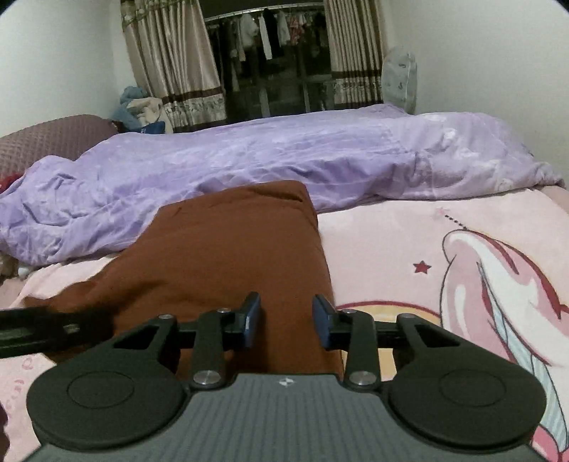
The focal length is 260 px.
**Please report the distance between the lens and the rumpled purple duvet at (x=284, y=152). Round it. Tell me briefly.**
It's 62 centimeters away.

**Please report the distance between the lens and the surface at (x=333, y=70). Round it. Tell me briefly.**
It's 204 centimeters away.

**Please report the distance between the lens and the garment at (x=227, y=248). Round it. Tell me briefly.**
It's 19 centimeters away.

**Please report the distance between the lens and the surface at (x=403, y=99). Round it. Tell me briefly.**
It's 197 centimeters away.

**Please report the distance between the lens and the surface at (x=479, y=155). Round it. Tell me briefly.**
It's 52 centimeters away.

